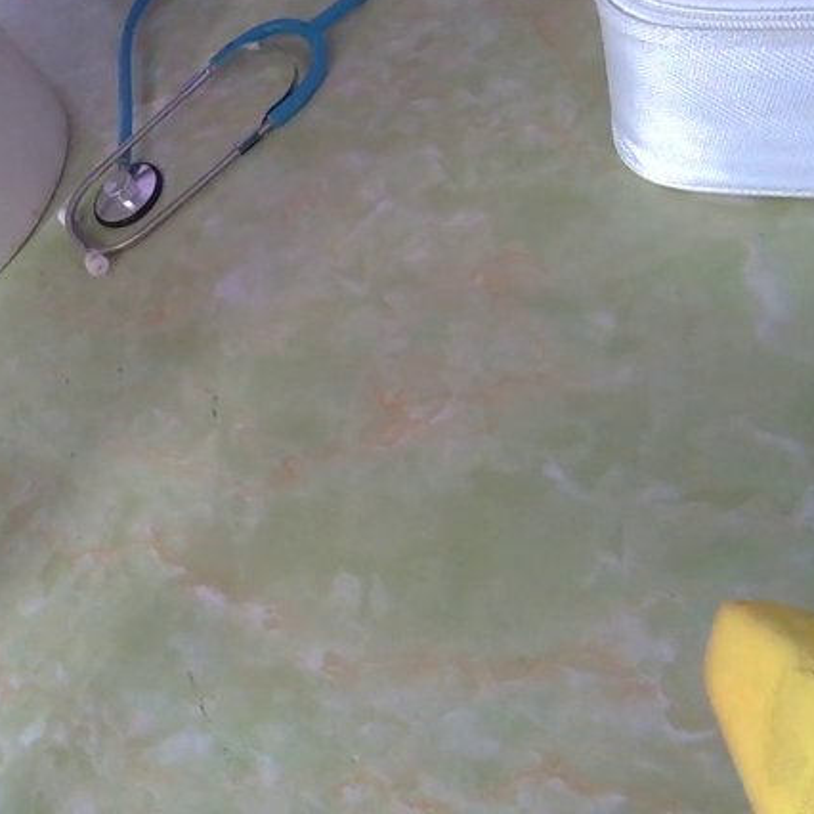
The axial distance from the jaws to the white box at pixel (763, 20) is 16.9cm.
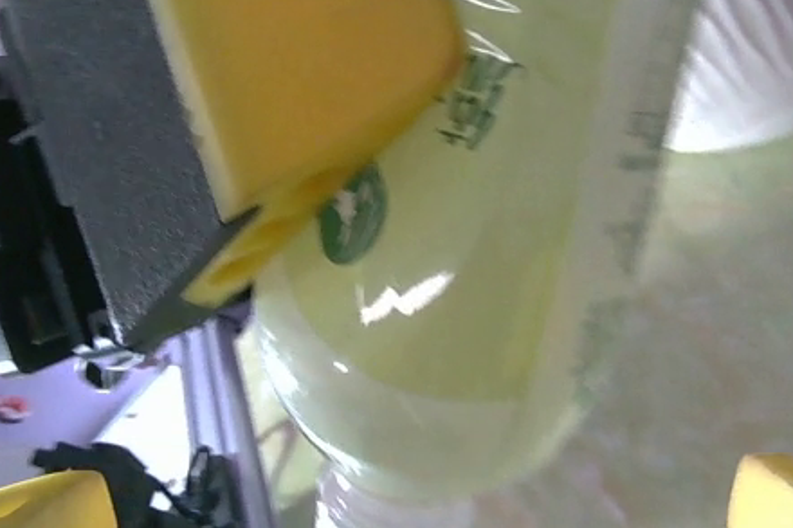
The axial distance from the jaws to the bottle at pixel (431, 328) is 1.7cm.
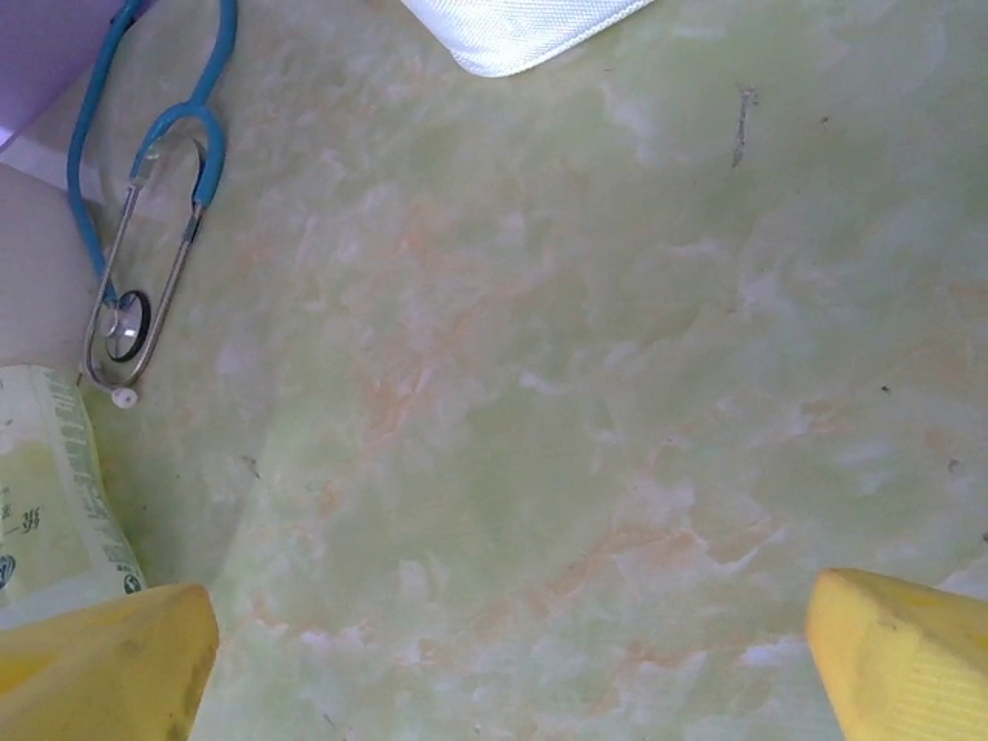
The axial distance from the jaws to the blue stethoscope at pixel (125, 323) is 28.0cm.
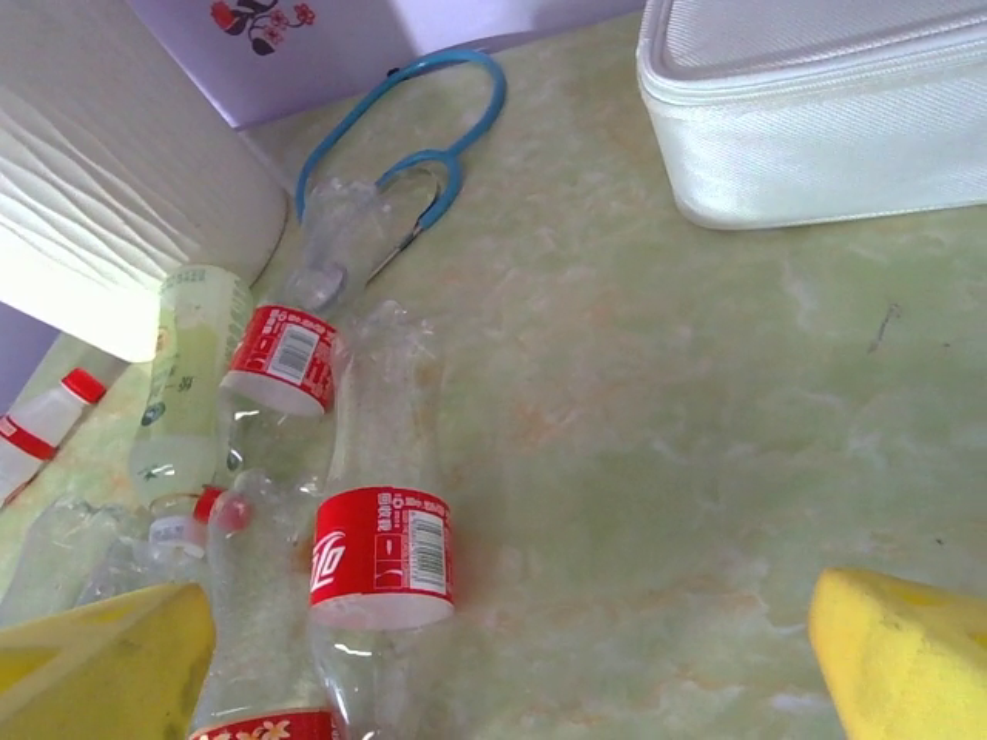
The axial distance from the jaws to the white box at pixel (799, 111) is 19.9cm.
